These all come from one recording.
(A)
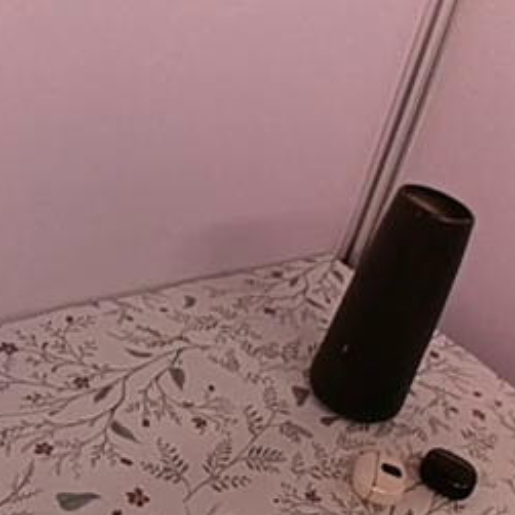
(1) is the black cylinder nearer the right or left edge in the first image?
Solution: Right.
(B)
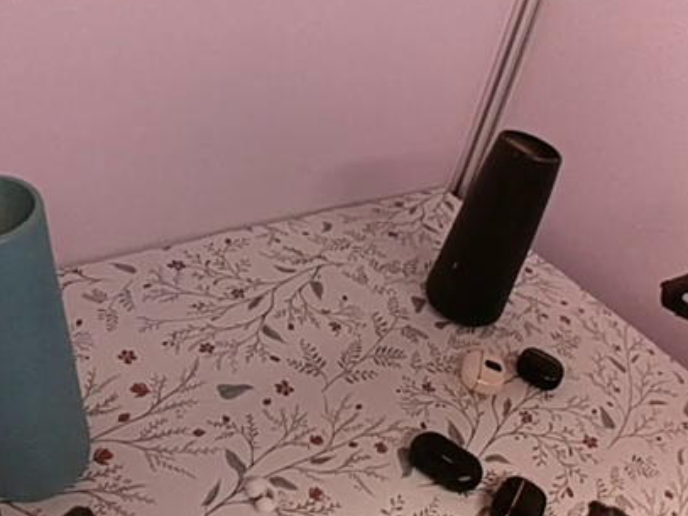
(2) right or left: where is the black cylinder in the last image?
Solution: Right.
